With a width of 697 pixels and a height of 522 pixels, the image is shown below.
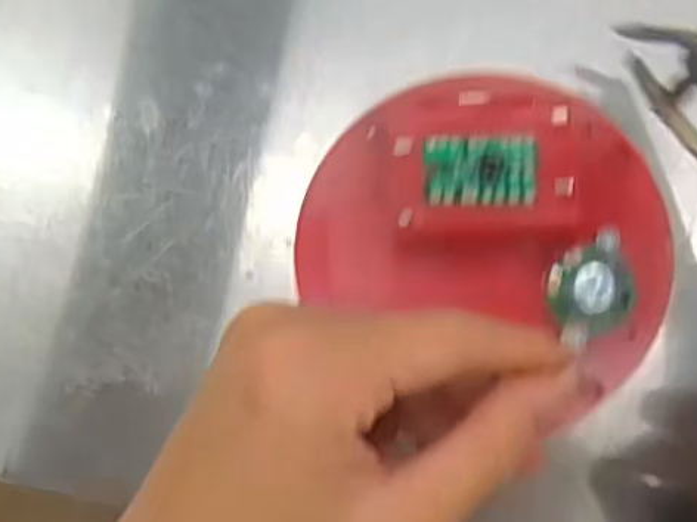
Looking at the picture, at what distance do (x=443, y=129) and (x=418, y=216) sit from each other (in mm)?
30

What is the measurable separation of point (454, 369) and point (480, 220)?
78 mm

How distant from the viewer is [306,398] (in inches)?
7.23

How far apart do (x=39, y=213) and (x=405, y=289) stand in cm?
49.4

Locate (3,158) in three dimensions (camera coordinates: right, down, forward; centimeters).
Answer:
(-26.5, -7.9, 63.8)

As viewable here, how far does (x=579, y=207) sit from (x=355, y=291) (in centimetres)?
7.9

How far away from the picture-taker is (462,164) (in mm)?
267

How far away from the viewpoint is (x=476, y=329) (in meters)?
0.21

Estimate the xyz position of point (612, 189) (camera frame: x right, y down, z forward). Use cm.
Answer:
(8.5, -2.3, 26.7)

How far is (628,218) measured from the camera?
270 millimetres

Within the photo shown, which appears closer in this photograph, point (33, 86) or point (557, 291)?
point (557, 291)

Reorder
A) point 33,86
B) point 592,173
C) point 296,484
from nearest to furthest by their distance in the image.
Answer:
point 296,484 → point 592,173 → point 33,86

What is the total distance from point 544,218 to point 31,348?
23.35 inches

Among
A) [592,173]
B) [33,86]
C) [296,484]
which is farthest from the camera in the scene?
[33,86]

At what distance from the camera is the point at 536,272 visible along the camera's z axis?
27.8cm

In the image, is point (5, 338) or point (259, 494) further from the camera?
point (5, 338)

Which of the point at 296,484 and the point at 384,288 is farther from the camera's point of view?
the point at 384,288

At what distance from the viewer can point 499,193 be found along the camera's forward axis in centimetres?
26.5

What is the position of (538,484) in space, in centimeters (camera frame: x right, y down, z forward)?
(9.2, 10.8, 39.9)

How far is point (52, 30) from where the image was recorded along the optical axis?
66.1 cm

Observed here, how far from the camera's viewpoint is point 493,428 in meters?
0.21

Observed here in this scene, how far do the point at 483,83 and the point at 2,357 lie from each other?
0.57 meters

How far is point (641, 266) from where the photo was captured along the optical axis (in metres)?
0.27
